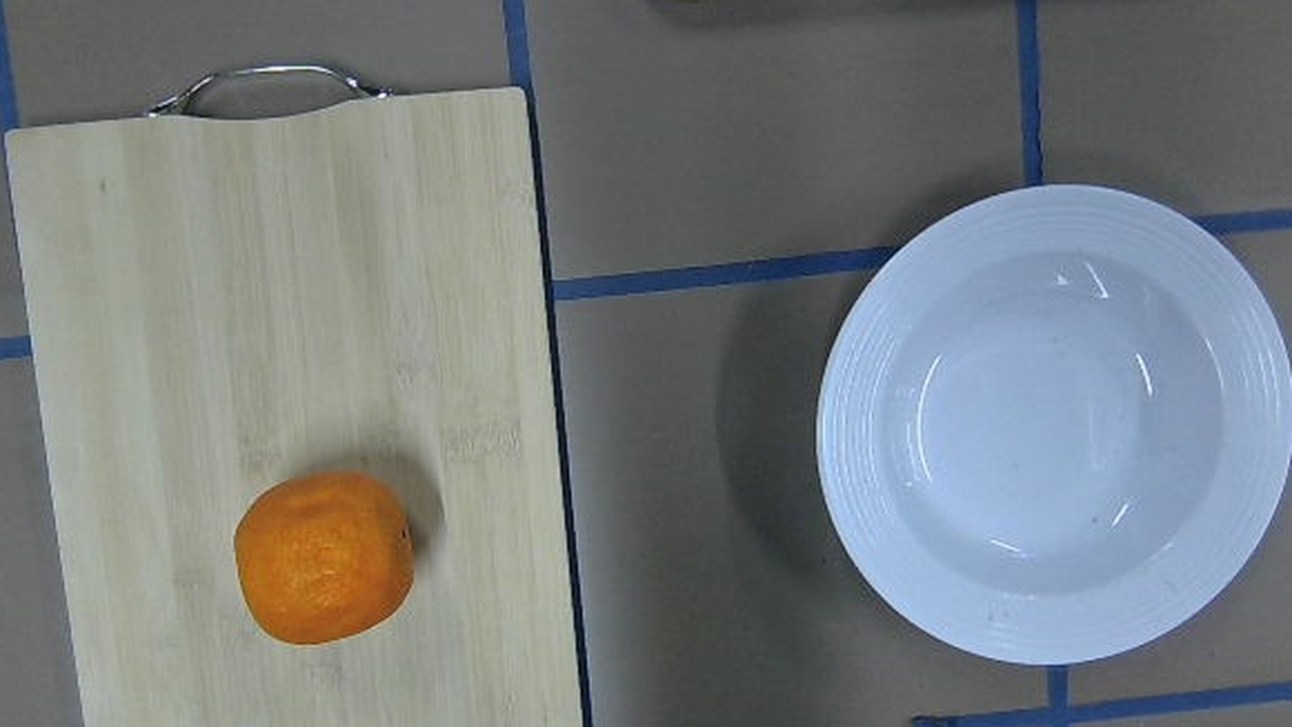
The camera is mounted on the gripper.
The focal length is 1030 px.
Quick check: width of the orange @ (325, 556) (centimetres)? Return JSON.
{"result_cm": 7.4}
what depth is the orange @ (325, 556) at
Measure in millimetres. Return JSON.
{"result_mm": 433}
